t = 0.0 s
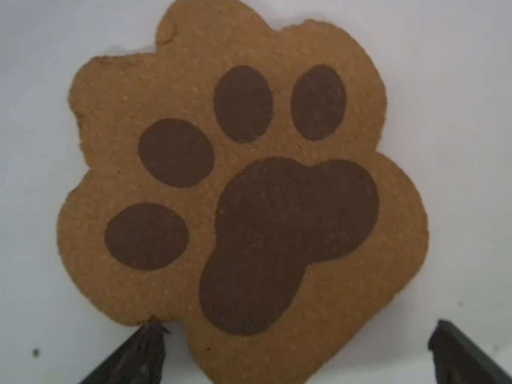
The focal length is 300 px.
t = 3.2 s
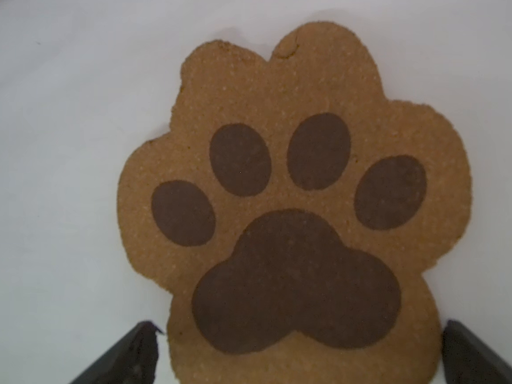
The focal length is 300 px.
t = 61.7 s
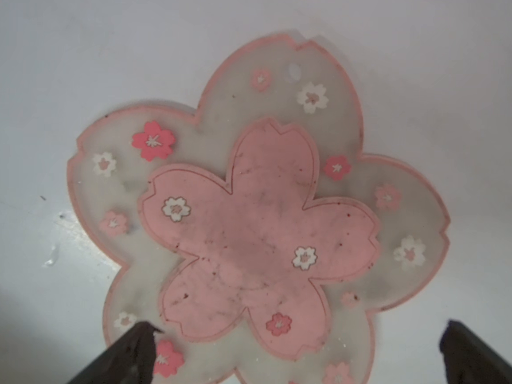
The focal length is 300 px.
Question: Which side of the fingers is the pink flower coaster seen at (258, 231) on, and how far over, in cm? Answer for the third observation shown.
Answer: left: 1.4 centimetres

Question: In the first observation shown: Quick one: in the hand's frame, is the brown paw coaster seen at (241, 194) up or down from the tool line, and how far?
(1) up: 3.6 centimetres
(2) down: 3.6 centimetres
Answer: 1

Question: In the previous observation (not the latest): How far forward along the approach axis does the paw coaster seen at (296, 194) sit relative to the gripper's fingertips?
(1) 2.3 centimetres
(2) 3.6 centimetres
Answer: 1

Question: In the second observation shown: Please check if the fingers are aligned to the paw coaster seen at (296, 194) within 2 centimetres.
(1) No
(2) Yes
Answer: 1

